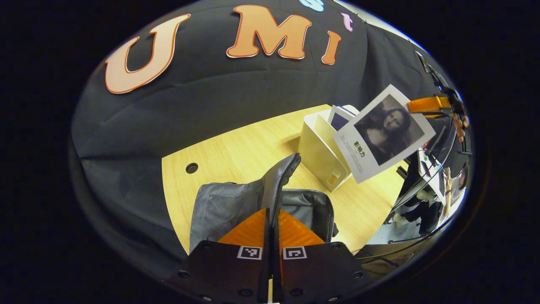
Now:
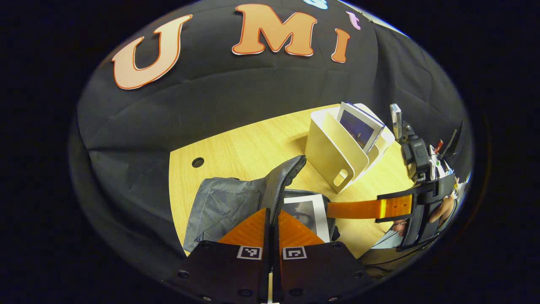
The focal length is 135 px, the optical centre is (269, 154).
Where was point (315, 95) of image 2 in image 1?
[304, 97]
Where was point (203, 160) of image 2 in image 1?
[196, 166]
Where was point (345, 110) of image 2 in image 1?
[336, 113]
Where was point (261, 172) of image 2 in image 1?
[257, 175]
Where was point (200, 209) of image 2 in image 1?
[201, 216]
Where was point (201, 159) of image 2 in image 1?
[195, 165]
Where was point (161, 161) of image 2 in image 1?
[153, 168]
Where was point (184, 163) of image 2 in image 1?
[178, 169]
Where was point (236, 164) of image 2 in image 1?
[231, 169]
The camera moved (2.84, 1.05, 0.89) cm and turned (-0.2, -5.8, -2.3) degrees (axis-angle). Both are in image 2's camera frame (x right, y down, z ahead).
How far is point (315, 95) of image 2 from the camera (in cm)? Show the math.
Same point in image 1: (304, 97)
Lens distortion: too large to triangulate
Estimated depth ≈ 66.1 cm
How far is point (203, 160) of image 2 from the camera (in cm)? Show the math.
Same point in image 1: (196, 166)
Lens distortion: too large to triangulate
Estimated depth ≈ 48.2 cm
